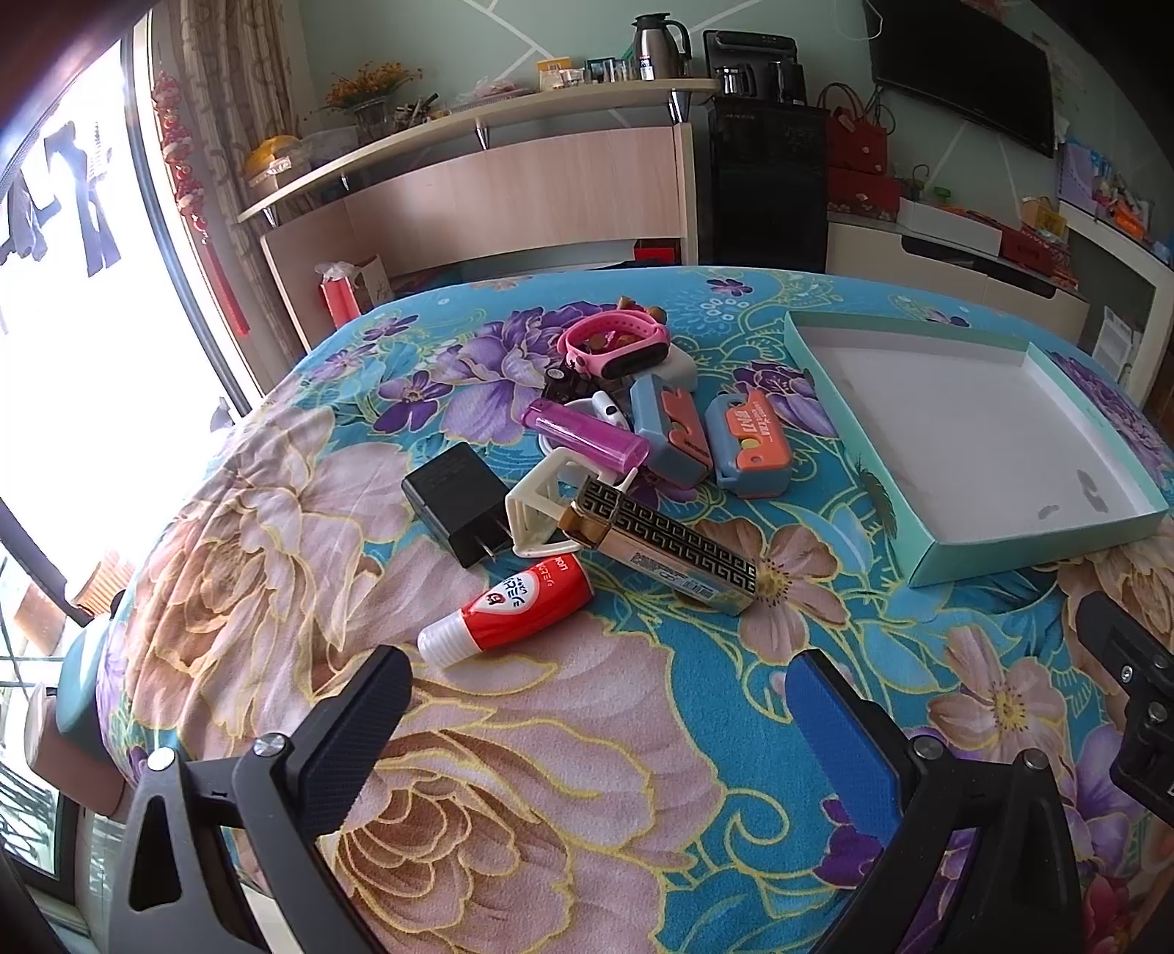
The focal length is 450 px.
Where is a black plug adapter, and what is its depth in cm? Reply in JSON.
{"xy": [456, 503], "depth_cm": 20.2}
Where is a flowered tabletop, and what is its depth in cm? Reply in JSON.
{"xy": [558, 771], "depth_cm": 14.1}
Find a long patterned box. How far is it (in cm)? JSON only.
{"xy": [661, 544], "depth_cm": 16.6}
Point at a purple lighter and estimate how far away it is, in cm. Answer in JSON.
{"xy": [588, 441], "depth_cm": 21.5}
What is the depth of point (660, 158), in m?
1.052
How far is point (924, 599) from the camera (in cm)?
16.2
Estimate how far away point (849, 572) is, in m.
0.179
